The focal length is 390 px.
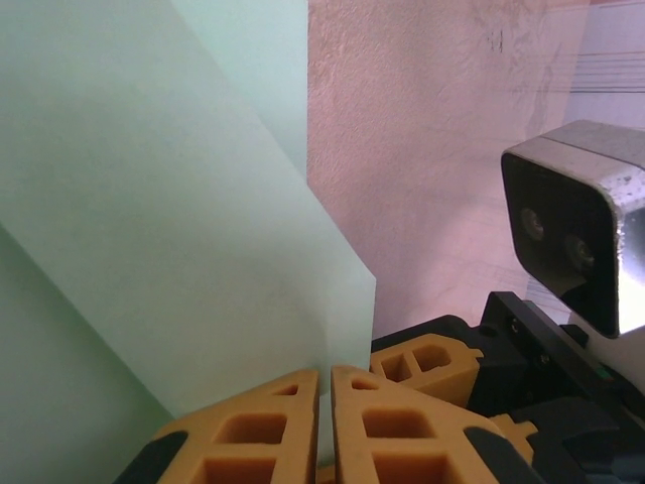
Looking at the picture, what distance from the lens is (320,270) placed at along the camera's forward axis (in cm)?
9.1

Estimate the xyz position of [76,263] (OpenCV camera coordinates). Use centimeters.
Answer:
(-3.6, 0.4, 5.7)

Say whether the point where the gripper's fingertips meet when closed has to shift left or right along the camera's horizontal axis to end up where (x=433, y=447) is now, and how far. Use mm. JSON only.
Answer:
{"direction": "right", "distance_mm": 17}

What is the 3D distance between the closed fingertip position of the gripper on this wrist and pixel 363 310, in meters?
0.022

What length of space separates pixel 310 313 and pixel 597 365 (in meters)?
0.093

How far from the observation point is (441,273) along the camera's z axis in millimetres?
217

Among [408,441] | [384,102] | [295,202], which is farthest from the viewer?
[384,102]

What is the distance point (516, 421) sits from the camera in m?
0.097

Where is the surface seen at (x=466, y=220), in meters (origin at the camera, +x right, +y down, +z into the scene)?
(0.088, -0.011, 0.233)

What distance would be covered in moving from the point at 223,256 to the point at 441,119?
0.129m

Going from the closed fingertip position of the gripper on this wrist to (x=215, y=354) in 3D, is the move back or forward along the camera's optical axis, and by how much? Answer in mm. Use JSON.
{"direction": "back", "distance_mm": 17}

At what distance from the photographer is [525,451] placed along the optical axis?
0.090 meters

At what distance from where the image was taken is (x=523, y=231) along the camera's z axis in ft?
0.381

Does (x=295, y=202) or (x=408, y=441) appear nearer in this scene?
(x=408, y=441)

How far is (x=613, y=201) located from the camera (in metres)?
0.079

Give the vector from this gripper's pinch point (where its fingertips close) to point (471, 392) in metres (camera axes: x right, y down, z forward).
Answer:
(0.047, 0.013, 0.028)

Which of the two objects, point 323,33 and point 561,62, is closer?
point 323,33

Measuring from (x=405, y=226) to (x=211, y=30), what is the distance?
110mm

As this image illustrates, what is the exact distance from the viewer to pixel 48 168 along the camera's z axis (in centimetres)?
5.2

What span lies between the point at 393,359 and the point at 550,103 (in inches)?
15.13

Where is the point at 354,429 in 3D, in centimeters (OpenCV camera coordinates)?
(0.6, 3.1, 6.4)

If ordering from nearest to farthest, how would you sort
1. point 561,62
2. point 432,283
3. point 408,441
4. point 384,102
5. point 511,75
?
1. point 408,441
2. point 384,102
3. point 432,283
4. point 511,75
5. point 561,62

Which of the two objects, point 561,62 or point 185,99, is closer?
point 185,99

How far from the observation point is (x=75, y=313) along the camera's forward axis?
62mm

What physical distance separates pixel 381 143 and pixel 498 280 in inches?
11.58

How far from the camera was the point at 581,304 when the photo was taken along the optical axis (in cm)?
10.3

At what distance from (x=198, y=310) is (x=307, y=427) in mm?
28
